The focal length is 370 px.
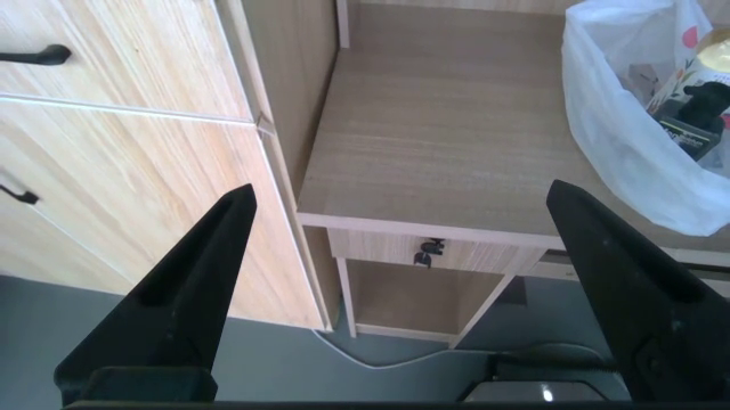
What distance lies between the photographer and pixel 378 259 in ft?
1.840

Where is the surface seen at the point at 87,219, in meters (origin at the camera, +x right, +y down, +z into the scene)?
(-0.465, 0.009, 0.621)

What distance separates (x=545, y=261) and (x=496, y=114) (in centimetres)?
21.8

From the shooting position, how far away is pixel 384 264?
1.046m

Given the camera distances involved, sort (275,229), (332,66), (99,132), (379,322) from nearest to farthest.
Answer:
(99,132) → (275,229) → (332,66) → (379,322)

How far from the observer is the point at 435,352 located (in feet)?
3.455

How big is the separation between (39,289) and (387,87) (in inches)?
52.73

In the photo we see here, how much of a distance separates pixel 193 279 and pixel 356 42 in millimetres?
624

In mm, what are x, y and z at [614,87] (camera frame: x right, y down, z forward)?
(275, -142, 420)

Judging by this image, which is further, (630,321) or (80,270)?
(80,270)

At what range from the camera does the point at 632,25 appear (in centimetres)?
52.3

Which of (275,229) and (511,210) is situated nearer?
(511,210)

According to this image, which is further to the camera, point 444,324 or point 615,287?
point 444,324

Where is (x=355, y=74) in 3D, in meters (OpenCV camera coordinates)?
(-0.019, -0.216, 0.587)

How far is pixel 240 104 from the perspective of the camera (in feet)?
1.151

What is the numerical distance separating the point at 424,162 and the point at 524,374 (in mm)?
817

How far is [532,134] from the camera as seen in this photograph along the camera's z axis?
1.709 feet

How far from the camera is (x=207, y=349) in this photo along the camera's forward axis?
0.309 ft

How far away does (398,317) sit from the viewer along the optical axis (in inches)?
38.65

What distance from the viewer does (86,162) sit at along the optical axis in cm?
47.4

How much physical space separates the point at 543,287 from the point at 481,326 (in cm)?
24.3

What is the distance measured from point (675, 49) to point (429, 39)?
34.5 centimetres

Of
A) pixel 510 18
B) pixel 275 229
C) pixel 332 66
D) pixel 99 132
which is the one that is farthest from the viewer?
pixel 510 18
